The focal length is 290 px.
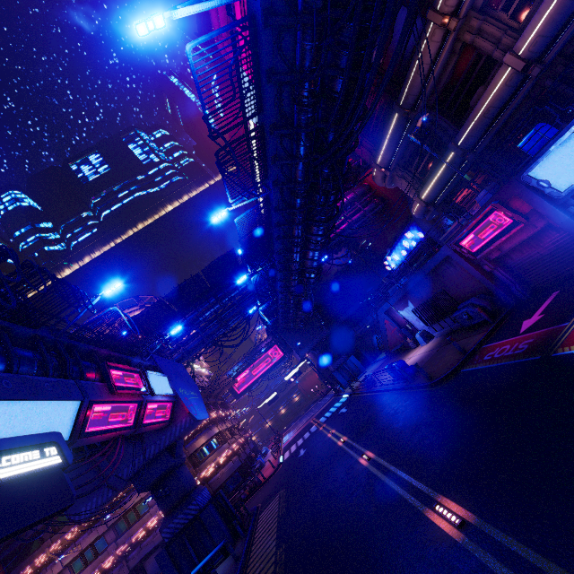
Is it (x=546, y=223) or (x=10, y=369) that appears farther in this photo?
(x=546, y=223)

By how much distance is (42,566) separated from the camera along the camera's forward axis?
29.5 meters

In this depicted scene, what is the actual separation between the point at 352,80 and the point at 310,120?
1.91 m

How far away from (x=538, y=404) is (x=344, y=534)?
24.0 ft

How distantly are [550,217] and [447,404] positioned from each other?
8562 millimetres

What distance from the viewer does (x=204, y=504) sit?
1980 cm

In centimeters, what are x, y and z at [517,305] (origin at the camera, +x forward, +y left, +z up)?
(1530, -1227, -98)

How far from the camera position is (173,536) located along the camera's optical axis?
18.3 metres

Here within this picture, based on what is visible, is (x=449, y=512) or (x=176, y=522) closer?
(x=449, y=512)

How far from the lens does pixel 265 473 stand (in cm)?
3152

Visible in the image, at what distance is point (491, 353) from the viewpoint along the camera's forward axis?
41.7 ft

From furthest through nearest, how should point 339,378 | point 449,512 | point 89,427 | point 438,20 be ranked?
point 339,378 > point 438,20 > point 89,427 > point 449,512

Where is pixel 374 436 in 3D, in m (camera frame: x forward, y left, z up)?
(15.48, -4.72, -8.05)

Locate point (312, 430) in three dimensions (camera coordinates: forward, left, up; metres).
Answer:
(33.59, -2.99, -16.74)

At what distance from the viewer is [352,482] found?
41.5 ft

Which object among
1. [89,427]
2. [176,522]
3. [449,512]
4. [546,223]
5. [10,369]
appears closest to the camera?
[449,512]

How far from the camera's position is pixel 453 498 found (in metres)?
7.20

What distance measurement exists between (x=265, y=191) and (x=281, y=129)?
415 centimetres

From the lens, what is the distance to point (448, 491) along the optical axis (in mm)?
7543

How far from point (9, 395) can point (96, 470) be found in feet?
53.9

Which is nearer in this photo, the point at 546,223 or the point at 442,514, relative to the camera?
the point at 442,514

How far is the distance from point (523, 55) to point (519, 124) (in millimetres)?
5617

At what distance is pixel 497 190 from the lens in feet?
44.7
